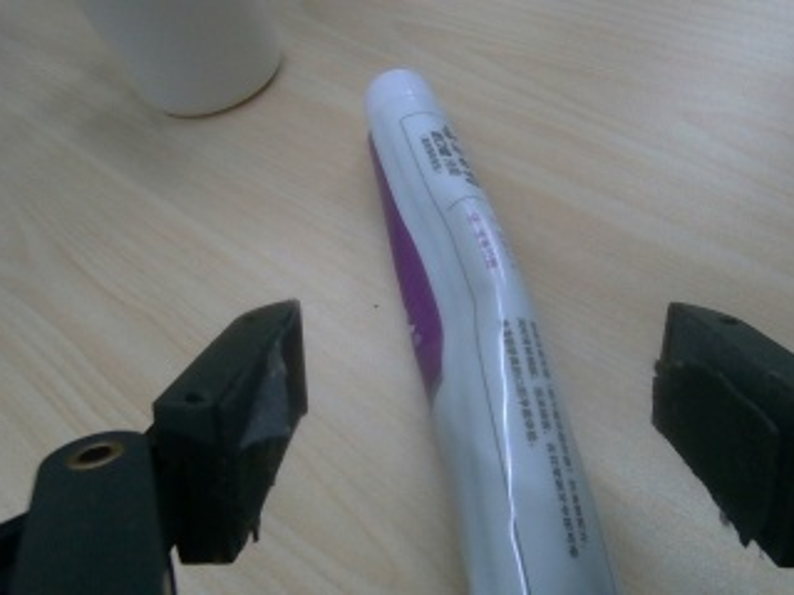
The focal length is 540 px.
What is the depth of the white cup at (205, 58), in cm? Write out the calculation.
True size ≈ 6.5 cm
Endpoints: (120, 58), (279, 58)
Size in the image = 279 − 120 = 159 px
Distance = focal length × true size ÷ size in the image = 540 × 6.5 ÷ 159 = 22.1 cm
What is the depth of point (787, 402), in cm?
6.7
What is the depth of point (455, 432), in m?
0.12
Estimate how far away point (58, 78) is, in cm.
28.2
